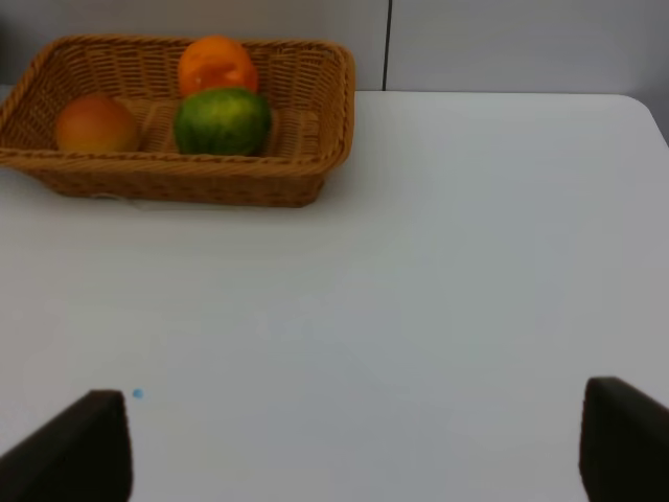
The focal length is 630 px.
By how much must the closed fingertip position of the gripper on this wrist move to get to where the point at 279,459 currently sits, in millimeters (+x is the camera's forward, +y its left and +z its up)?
(272, 39, -95)

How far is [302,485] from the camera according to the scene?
1.246 feet

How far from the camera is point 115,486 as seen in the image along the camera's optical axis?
113 millimetres

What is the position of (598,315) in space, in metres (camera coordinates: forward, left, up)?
(0.461, -0.191, -0.043)

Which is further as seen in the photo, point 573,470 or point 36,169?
point 36,169

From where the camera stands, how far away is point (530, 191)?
0.55m

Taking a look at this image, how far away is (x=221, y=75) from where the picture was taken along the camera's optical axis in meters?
0.56

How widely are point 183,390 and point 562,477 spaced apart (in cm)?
24.6

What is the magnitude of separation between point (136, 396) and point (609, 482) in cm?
36.5

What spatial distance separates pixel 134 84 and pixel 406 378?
0.41 metres

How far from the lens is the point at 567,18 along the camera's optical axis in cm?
59.0

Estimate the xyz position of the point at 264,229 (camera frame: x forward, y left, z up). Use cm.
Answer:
(52.3, 5.8, 2.2)

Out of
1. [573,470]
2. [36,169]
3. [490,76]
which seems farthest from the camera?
[490,76]

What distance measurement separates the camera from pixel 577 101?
2.083ft

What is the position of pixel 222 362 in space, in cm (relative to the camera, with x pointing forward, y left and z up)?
(43.9, 7.8, -7.4)

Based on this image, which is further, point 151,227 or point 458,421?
point 151,227

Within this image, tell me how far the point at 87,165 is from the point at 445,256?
0.28 metres

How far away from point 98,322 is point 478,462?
28.1 centimetres

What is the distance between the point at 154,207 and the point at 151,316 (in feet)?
0.38

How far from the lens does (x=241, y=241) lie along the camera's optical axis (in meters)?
0.51

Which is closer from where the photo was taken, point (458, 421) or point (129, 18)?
point (458, 421)

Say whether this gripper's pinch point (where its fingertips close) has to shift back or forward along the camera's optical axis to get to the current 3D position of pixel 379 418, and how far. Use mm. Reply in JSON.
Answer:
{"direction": "forward", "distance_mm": 288}

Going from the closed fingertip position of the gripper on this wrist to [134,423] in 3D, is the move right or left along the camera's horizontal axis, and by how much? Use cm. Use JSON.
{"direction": "left", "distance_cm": 13.4}

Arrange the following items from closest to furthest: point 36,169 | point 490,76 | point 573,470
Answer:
1. point 573,470
2. point 36,169
3. point 490,76

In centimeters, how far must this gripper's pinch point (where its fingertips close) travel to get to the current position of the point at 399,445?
29.3

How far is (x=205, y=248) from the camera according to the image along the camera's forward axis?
50.9 centimetres

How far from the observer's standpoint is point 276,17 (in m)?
0.60
